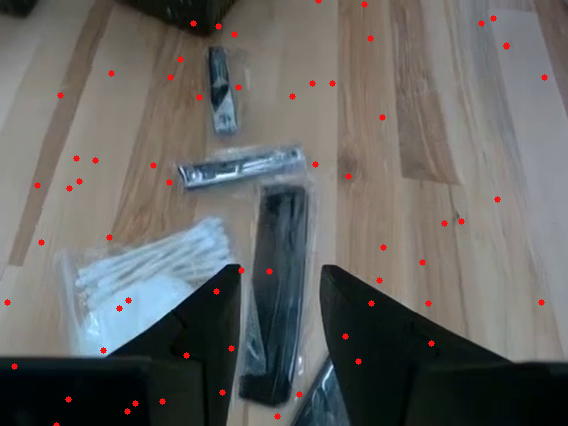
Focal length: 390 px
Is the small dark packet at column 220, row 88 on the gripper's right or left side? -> Left.
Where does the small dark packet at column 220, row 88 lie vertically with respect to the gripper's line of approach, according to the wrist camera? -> Up 4.4 cm.
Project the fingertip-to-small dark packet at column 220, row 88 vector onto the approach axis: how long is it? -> 18.6 cm.
